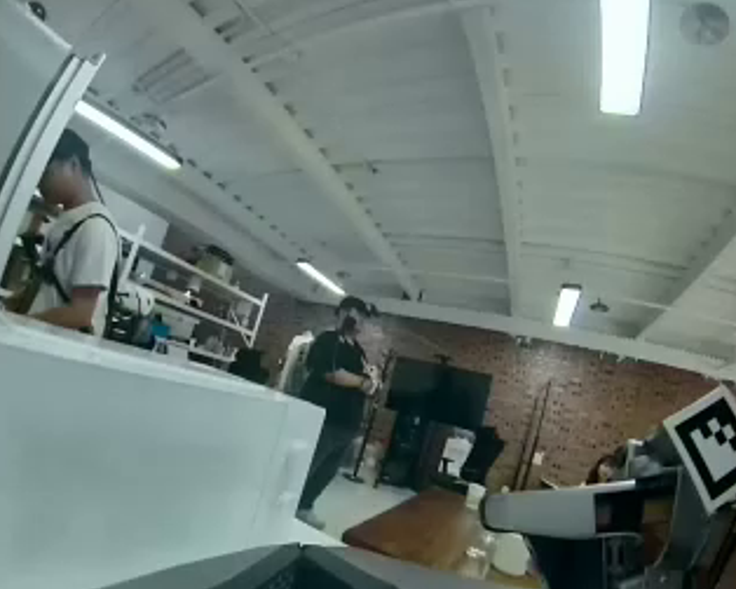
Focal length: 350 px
Need depth of the surface at column 226, row 231 from the camera. Answer in feet.
13.6 feet
Could you estimate how far the surface at column 425, row 289 is from the camera, in feet?
16.2 feet
Measure how much further back the surface at column 627, row 317 is relative to the surface at column 268, row 36. Answer in feet.
7.7 feet
is the camera less than 20 feet away from the surface at column 540, row 454
(yes/no)
Yes
Of the surface at column 289, row 202 and the surface at column 99, row 245, is the latter farther from the camera? (yes/no)
No
Give an estimate of the distance between the surface at column 627, row 317 and the surface at column 289, row 202. Answer in feet.
14.8 feet
Please give distance of the surface at column 99, row 245 from the surface at column 226, row 231. Answer in feet.
11.1 feet
